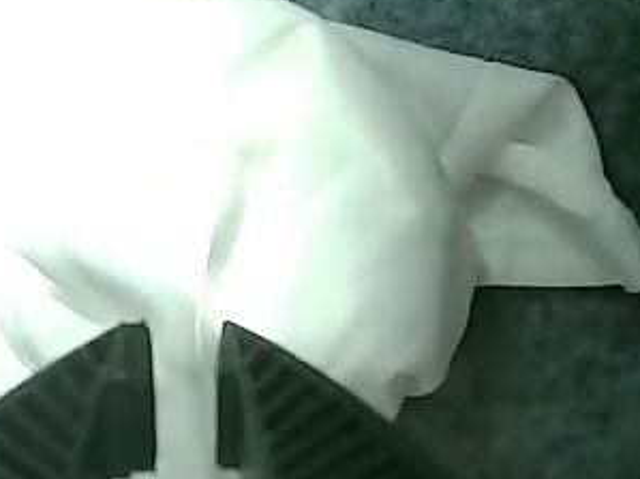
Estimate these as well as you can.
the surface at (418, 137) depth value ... 23.5cm
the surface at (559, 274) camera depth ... 26.9cm
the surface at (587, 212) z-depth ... 25.2cm
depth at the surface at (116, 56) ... 24.4cm
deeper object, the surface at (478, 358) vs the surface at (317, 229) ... the surface at (478, 358)
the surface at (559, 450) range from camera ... 27.0cm
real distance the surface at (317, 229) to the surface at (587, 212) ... 7.0cm
